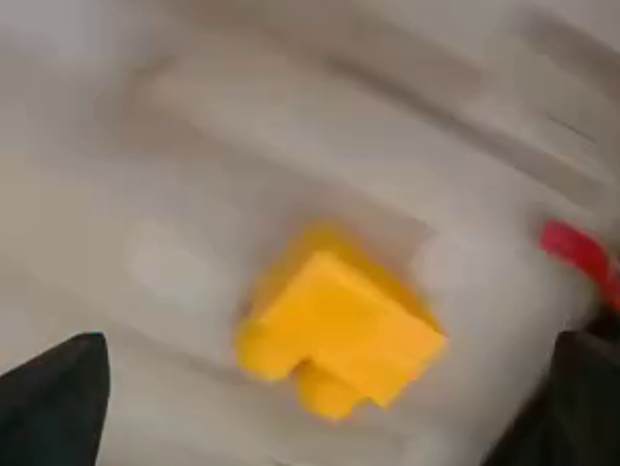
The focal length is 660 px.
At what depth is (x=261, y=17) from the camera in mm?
230

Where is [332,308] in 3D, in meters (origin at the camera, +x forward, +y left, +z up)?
(0.239, -0.008, -0.027)

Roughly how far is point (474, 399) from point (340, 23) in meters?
0.175

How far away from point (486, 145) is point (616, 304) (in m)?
0.089

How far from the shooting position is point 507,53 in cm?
24.6

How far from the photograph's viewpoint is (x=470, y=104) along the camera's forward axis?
0.251 meters

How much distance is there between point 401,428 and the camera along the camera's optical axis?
0.302 meters

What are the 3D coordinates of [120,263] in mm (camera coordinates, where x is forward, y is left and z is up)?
(256, 74, -12)

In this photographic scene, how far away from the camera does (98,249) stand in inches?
9.96

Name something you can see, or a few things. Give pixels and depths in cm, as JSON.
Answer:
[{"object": "block", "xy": [336, 324], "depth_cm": 24.1}, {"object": "red clamp", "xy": [592, 273], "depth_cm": 27.9}]

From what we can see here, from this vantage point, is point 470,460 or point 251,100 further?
point 470,460

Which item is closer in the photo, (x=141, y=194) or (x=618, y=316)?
(x=141, y=194)

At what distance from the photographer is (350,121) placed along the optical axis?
9.74 inches

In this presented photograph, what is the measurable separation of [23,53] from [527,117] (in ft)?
0.603

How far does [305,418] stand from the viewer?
0.293 m

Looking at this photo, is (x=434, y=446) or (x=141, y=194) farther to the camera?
(x=434, y=446)

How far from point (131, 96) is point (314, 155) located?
0.070m

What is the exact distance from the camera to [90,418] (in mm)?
96
